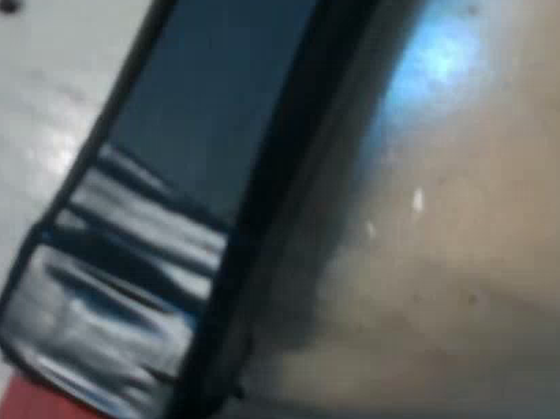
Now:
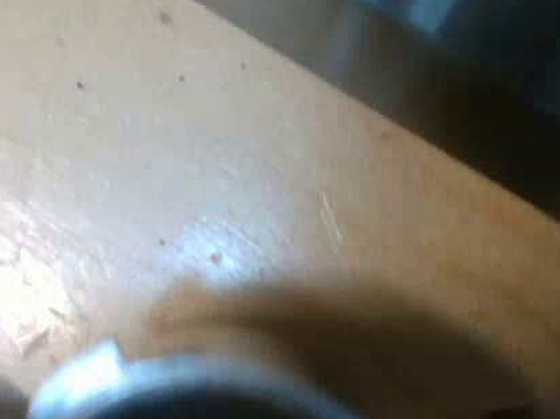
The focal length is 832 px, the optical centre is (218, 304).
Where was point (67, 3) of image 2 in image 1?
out of view
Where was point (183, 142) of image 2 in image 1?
out of view
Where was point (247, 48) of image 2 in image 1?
out of view
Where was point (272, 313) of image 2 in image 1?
out of view
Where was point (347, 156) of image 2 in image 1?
out of view
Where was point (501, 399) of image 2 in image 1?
out of view
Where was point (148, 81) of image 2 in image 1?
out of view
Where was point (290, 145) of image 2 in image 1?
out of view
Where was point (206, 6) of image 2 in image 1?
out of view
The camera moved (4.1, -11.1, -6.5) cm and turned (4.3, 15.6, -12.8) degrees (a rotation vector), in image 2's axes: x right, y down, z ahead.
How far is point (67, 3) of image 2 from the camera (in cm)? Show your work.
Same point in image 1: out of view, so can't triangulate
Estimated depth ≈ 13.9 cm
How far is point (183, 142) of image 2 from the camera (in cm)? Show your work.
Same point in image 1: out of view, so can't triangulate
Estimated depth ≈ 14.0 cm
